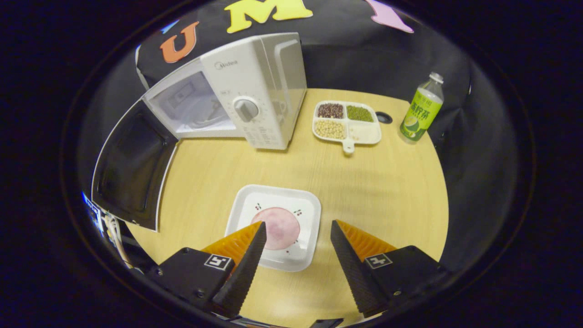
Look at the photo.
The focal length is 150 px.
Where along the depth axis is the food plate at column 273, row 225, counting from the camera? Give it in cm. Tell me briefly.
21.5 centimetres.
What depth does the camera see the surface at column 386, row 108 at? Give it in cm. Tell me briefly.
34.8 centimetres from the camera.
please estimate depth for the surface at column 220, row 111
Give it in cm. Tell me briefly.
Around 35.4 centimetres.
